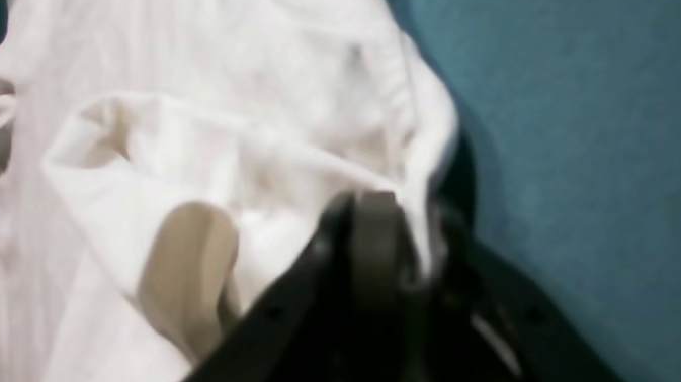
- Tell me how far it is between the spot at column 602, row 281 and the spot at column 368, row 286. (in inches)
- They're about 1.7in apart.
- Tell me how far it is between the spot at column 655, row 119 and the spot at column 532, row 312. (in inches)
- They're about 1.8in apart.
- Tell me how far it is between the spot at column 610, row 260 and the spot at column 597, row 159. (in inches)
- They're about 0.8in apart.
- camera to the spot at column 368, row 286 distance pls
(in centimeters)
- The spot at column 368, row 286 sits about 9.2cm away.
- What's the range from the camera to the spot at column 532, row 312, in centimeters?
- It's about 7.7cm away.
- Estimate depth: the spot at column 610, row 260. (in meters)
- 0.096m.
